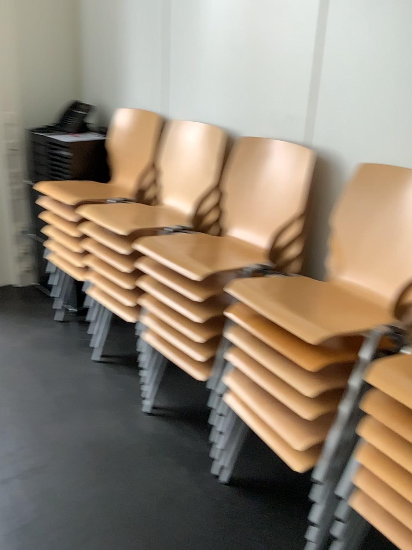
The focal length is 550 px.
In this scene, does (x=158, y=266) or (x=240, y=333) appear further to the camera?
(x=158, y=266)

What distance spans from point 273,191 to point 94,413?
1272 mm

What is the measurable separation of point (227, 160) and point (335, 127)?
21.9 inches

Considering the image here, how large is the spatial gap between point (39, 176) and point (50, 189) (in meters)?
0.62

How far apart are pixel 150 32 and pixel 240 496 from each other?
222 centimetres

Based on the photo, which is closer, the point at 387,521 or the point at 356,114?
the point at 387,521

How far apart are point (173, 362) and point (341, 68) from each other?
1237 millimetres

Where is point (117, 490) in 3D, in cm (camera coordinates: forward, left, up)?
(205, 33, -81)

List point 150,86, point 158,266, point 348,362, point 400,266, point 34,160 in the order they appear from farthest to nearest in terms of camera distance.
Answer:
point 34,160, point 150,86, point 158,266, point 400,266, point 348,362

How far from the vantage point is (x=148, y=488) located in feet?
6.80

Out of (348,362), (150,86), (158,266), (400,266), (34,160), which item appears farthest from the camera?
(34,160)

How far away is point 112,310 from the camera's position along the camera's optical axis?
2519 millimetres

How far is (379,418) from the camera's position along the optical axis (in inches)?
54.9

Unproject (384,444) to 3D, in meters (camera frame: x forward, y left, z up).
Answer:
(1.39, -0.45, -0.42)

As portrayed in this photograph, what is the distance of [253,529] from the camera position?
6.35ft

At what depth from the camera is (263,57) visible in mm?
2221

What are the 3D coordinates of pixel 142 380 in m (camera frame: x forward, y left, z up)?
(2.47, 0.28, -0.47)

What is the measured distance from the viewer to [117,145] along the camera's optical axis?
2942 millimetres

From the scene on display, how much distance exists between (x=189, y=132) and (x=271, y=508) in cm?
163

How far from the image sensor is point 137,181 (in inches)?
110

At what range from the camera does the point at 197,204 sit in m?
2.49

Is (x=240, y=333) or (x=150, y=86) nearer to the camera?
(x=240, y=333)

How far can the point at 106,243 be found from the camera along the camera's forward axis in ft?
7.94
